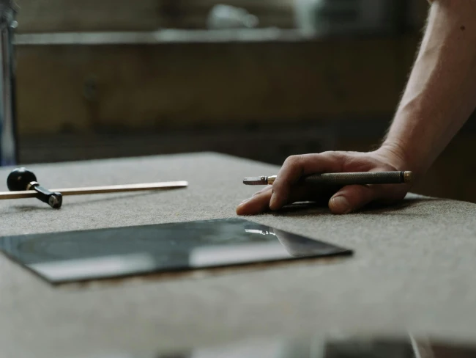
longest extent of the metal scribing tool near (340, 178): 170 millimeters.
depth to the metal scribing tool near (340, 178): 1151 millimeters.
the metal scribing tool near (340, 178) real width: 10 millimeters.
